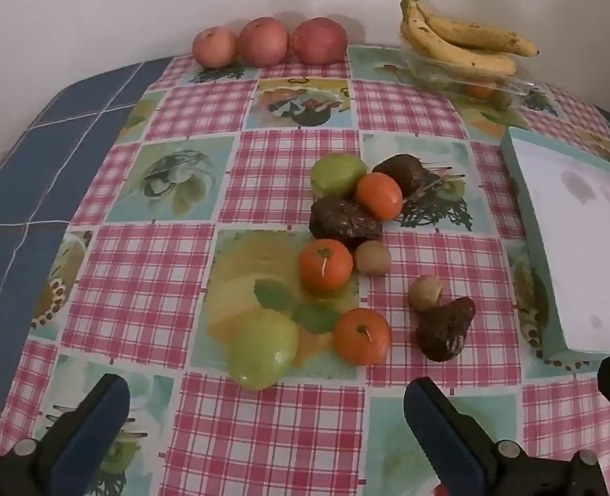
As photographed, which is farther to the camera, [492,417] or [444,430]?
[492,417]

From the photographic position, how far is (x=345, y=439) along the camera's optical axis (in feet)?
0.58

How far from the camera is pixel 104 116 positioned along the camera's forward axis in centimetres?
39.7

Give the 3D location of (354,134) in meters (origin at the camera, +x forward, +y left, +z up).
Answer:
(0.325, -0.053, 0.117)

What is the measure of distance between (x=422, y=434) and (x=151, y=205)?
289 millimetres

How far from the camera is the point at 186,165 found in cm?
31.4

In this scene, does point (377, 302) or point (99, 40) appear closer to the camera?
point (377, 302)

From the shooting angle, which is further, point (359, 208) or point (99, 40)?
point (99, 40)

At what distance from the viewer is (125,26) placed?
17.02 inches

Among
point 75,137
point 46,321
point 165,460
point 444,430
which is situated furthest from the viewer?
point 75,137

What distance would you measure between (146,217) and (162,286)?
0.08m

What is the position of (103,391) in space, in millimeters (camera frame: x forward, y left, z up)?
(76, 58, -41)

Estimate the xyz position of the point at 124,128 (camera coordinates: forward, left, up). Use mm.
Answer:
(367, 229, 163)

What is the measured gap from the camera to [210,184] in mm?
298

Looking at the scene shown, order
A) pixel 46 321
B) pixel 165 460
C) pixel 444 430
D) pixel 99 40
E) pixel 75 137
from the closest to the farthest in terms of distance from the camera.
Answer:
pixel 444 430, pixel 165 460, pixel 46 321, pixel 75 137, pixel 99 40

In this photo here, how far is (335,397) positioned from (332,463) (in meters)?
0.04

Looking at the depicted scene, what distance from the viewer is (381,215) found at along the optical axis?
24.8cm

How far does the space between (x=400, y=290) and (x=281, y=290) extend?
88 millimetres

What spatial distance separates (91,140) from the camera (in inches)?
14.39

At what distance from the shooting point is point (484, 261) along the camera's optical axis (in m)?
0.24

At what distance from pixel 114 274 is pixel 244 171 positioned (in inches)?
5.95

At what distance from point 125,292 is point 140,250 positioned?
40 mm

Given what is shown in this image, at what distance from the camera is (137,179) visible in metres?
0.31
